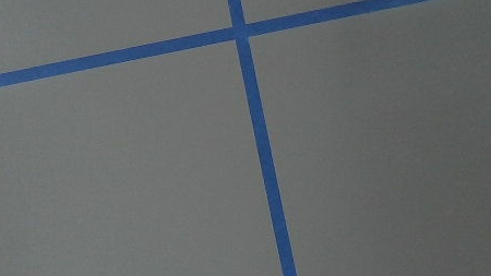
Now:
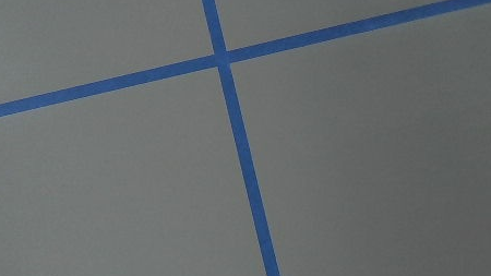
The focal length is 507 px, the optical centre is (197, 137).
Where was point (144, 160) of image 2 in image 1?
[157, 135]
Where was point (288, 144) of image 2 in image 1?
[306, 122]
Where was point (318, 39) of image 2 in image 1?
[341, 15]
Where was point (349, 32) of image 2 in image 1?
[374, 8]
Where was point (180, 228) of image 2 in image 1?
[192, 205]
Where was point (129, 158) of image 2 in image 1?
[141, 132]
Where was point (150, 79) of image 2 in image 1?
[165, 50]
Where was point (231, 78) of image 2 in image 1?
[250, 52]
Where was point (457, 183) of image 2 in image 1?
[480, 168]
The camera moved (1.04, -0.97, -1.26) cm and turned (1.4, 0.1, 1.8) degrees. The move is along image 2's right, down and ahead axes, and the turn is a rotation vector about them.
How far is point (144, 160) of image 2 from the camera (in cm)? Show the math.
In image 1: (157, 135)
Lens distortion: small
Corrected for the turn = (157, 135) rotated by (-1.4, -0.1, -1.8) degrees = (156, 149)
Shift in x = 156 - 144 = 12 px
Pixels from centre = 156 - 197 = -41 px
Depth = (focal length * move right - pixels from centre * move ahead) / shift = (507 * 1.04 - (-41) * (-1.26)) / 12 = (527.28 - 51.66) / 12 = 475.62 / 12 = 39.6 cm
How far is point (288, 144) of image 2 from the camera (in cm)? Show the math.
In image 1: (306, 122)
Lens distortion: small
Corrected for the turn = (306, 122) rotated by (-1.4, -0.1, -1.8) degrees = (305, 131)
Shift in x = 305 - 288 = 17 px
Pixels from centre = 305 - 197 = 108 px
Depth = (focal length * move right - pixels from centre * move ahead) / shift = (507 * 1.04 - 108 * (-1.26)) / 17 = (527.28 - (-136.08)) / 17 = 663.36 / 17 = 39.0 cm
